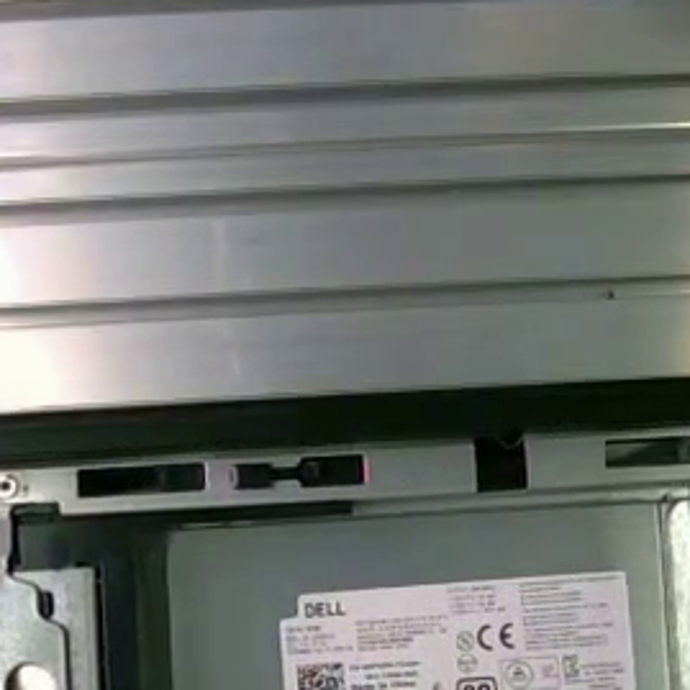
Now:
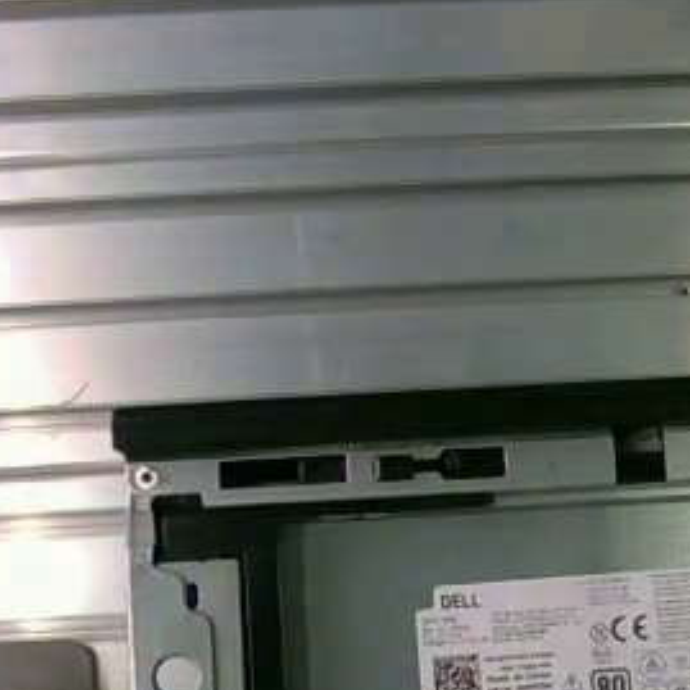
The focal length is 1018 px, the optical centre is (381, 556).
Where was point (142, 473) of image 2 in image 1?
[0, 481]
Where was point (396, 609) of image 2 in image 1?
[261, 617]
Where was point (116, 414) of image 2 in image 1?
out of view
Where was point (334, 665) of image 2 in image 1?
[198, 673]
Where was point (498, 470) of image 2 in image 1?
[357, 478]
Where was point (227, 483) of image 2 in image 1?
[84, 491]
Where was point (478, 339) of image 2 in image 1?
[400, 343]
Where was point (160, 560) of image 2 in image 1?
[15, 569]
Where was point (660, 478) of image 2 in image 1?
[522, 486]
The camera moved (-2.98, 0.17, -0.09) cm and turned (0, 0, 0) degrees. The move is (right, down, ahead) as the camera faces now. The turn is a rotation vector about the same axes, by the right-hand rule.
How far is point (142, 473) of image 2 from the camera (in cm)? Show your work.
Same point in image 1: (0, 481)
Lens distortion: small
With the camera's turn undone = (0, 481) rotated by (0, 0, 0) degrees = (0, 481)
Disparity in x = 0 - 142 = -142 px
Pixels from centre = 0 - 381 = -381 px
Depth = (focal length × move right - pixels from centre × move ahead) / disparity = (1018 × (-2.98) - (-381) × (-0.09)) / (-142) = (-3033.64 - 34.29) / (-142) = -3067.93 / (-142) = 21.6 cm
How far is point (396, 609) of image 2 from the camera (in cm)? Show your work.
Same point in image 1: (261, 617)
Lens distortion: small
With the camera's turn undone = (261, 617) rotated by (0, 0, 0) degrees = (261, 617)
Disparity in x = 261 - 396 = -135 px
Pixels from centre = 261 - 381 = -120 px
Depth = (focal length × move right - pixels from centre × move ahead) / disparity = (1018 × (-2.98) - (-120) × (-0.09)) / (-135) = (-3033.64 - 10.8) / (-135) = -3044.44 / (-135) = 22.6 cm
